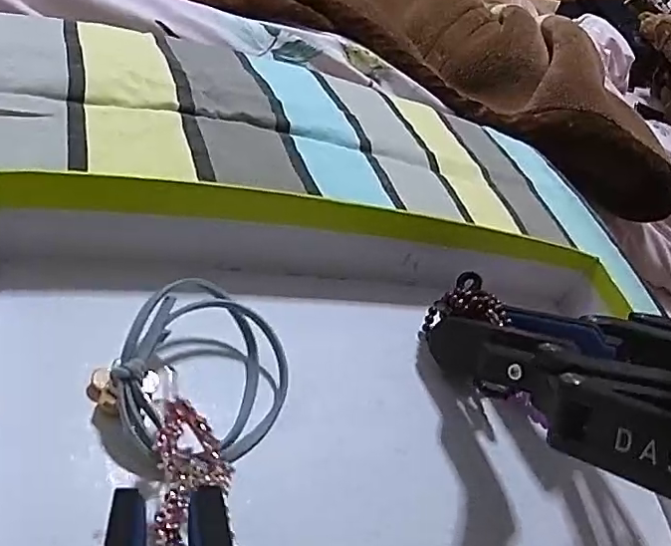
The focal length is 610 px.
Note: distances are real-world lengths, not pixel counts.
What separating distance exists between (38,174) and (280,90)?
0.654 ft

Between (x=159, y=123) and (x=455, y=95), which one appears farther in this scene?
(x=455, y=95)

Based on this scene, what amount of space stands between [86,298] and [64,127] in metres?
0.097

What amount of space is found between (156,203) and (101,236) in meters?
0.019

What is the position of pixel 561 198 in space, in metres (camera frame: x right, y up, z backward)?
(0.171, 0.057, -0.433)

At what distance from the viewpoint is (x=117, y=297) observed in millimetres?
173

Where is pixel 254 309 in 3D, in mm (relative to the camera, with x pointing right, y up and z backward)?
(-26, -12, -197)

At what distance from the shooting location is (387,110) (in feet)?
1.273

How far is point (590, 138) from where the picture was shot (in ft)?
1.906

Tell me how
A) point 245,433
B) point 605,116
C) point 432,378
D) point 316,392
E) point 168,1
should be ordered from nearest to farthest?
1. point 245,433
2. point 316,392
3. point 432,378
4. point 168,1
5. point 605,116

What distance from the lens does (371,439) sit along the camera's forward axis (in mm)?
183

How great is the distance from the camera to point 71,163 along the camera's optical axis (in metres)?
0.213

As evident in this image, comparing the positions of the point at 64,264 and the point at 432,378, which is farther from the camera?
the point at 432,378

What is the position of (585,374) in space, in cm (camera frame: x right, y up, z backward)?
(7.1, -2.5, -15.9)

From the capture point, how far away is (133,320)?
0.557ft

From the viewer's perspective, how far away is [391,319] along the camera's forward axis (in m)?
0.228

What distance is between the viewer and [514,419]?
0.224 metres

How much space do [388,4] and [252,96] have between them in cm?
43.9

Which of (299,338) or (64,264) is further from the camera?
(299,338)

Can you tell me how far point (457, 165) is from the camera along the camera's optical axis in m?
0.379

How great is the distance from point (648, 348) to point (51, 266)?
20.2 centimetres

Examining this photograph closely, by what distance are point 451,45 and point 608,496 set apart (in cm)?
54.2

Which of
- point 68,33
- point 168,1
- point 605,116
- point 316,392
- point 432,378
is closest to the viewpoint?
point 316,392
